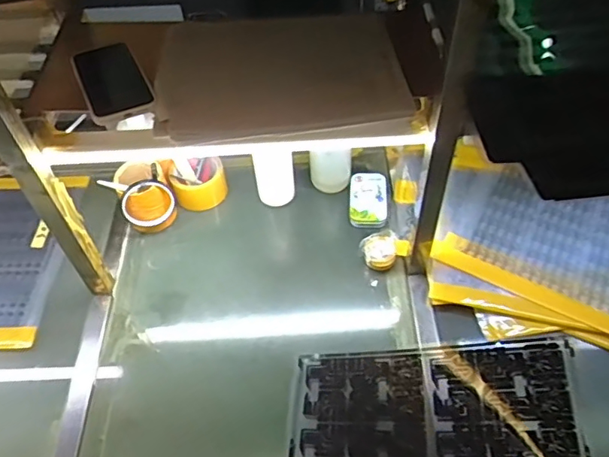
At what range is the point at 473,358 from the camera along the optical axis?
0.711 metres

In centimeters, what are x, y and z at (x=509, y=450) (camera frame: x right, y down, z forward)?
(25.0, 27.1, 65.6)

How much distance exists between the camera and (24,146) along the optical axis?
2.054 feet

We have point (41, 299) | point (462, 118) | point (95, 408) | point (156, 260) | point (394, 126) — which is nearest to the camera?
point (462, 118)

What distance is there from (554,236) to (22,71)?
36.87 inches

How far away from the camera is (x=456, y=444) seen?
26.62 inches

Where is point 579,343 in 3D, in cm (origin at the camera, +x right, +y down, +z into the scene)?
(42.6, 17.9, 83.3)

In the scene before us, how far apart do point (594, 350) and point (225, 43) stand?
2.326 feet

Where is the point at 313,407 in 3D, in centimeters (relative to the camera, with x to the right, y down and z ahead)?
(1.2, 24.9, 74.8)

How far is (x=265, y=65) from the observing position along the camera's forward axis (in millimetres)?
713

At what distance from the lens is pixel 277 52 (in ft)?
2.355

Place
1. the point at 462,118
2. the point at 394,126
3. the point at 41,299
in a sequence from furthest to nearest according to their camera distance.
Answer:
1. the point at 41,299
2. the point at 394,126
3. the point at 462,118

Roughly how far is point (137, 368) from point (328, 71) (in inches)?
20.13

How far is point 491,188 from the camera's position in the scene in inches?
41.96

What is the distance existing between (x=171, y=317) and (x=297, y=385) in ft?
0.842

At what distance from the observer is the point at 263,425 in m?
0.725

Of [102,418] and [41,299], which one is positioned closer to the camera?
[102,418]

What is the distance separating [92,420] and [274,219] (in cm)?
47.4

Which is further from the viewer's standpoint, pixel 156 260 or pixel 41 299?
pixel 156 260

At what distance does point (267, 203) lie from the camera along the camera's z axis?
1.014 meters

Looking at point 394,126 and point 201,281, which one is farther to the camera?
point 201,281

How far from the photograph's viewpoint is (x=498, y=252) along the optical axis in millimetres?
951

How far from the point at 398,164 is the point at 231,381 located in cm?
55.4
